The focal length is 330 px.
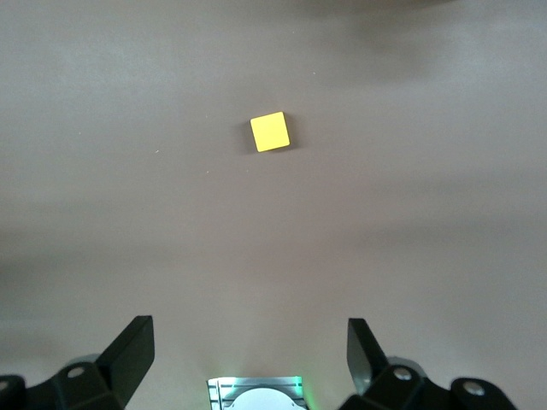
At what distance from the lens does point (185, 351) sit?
66.5 centimetres

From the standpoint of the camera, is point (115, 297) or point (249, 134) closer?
point (249, 134)

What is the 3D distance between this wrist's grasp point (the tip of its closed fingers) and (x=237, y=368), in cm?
58.3

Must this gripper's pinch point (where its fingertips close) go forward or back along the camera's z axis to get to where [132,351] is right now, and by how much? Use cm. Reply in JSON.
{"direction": "back", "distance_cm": 3.6}

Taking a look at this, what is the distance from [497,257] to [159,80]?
657mm

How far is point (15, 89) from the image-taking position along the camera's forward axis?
1.733ft

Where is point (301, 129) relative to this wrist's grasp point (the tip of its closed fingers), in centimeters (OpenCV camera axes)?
(5.2, -18.5, 37.3)

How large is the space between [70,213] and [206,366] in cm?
39.9

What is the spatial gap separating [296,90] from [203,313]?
1.449 feet

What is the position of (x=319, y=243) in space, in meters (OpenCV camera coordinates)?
(0.078, 0.065, 0.591)

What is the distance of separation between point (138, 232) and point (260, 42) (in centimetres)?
38.4

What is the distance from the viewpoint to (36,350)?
67.3 centimetres

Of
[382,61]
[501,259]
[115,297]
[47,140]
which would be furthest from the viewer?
[115,297]

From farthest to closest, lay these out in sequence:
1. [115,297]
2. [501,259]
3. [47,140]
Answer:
[115,297] → [501,259] → [47,140]

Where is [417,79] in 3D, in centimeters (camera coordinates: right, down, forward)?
(22.0, -19.8, 51.0)

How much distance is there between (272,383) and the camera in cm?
68.7

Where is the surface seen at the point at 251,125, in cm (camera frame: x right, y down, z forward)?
(-3.9, -13.0, 53.7)

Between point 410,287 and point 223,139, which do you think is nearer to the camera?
point 223,139

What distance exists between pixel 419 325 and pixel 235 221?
40.7 cm

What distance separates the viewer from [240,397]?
0.67 m

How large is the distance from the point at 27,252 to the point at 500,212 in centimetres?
85.6

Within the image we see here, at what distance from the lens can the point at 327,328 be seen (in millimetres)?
641

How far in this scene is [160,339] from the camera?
65.9 centimetres

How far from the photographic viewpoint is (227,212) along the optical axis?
22.79 inches

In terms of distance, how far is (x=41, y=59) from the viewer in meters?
0.52

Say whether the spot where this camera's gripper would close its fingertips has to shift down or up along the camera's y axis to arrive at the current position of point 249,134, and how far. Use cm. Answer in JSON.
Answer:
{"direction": "up", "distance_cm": 17.7}
